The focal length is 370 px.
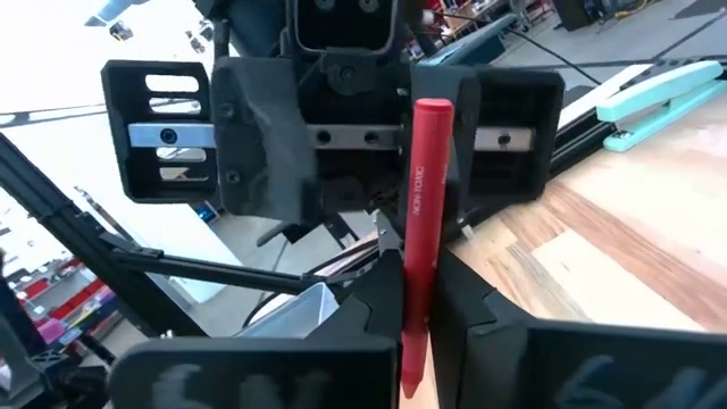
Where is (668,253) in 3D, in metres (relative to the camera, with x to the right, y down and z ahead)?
(0.221, 0.036, 0.270)

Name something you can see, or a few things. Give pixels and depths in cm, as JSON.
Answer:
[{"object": "red crayon", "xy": [426, 205], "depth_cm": 8.2}]

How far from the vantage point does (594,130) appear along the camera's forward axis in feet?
1.439

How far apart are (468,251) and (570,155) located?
16.9cm

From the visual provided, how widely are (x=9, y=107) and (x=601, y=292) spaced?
4.080 meters

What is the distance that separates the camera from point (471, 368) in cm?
6.5

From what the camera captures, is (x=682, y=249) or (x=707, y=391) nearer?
(x=707, y=391)

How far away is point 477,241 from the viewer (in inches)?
17.27

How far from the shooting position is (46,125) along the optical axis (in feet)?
10.191

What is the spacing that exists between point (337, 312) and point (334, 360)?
0.111ft

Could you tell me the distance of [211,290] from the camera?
160.51 inches

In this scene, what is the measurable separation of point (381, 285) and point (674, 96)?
46.3 centimetres

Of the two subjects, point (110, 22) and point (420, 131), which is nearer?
point (420, 131)

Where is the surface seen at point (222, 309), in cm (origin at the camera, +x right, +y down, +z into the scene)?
(-141.3, 99.1, 351.9)

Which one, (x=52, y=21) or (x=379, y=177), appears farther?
(x=52, y=21)

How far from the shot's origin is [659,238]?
286 mm

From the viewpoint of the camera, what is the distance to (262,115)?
0.387 ft

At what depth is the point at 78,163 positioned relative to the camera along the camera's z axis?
3.304 meters
